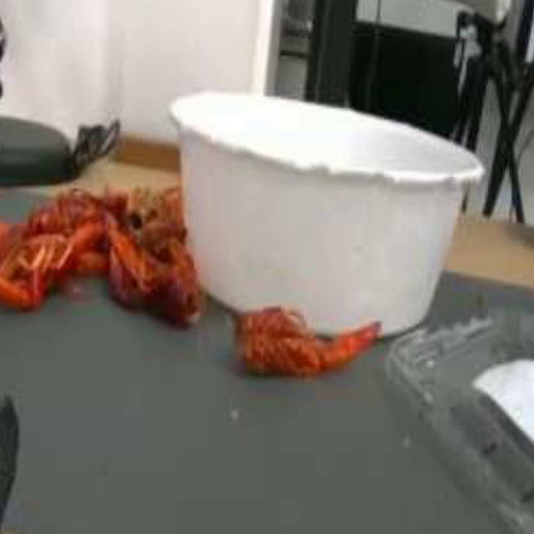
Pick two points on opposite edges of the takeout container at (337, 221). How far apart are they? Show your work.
Real size ≈ 18.0 cm
Edges: (183, 181), (446, 250)
Apparent size = sqrt((446 - 183)^2 + (250 - 181)^2) = 272 px
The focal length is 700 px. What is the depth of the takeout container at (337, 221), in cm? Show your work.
Depth = focal length * real size / apparent size = 700 * 18.0 / 272 = 46.3 cm
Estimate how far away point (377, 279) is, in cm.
44.7
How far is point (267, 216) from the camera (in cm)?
43.3
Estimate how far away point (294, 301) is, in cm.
44.9
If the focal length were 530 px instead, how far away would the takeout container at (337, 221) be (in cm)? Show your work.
Depth = focal length * real size / apparent size = 530 * 18.0 / 272 = 35.1 cm
